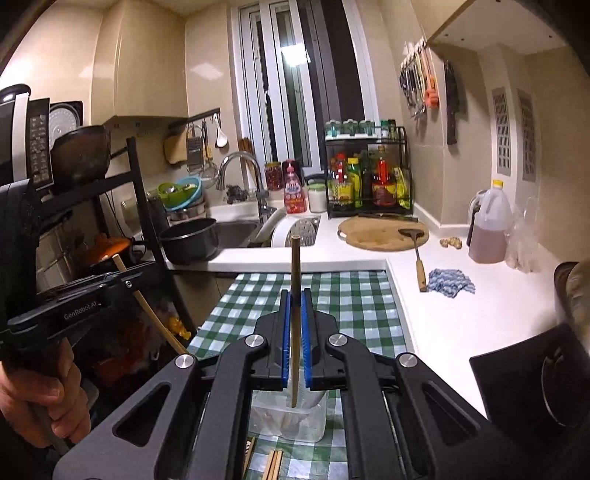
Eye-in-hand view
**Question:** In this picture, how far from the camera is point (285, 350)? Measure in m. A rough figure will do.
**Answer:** 0.08 m

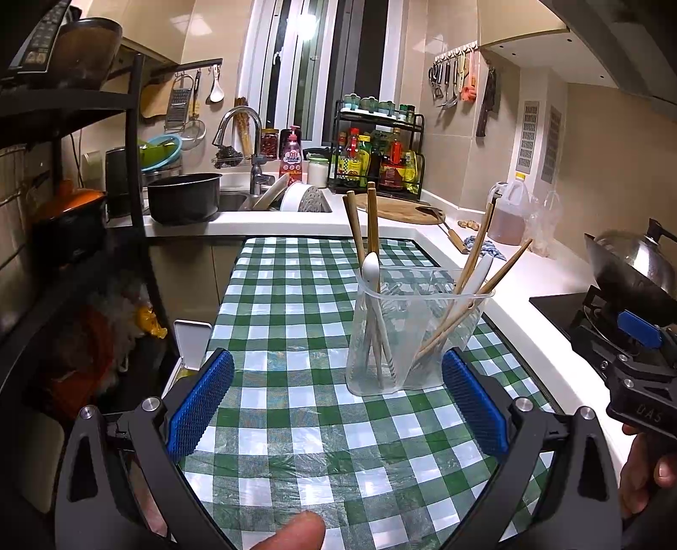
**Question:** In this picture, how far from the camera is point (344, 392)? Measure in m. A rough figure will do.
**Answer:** 0.30 m

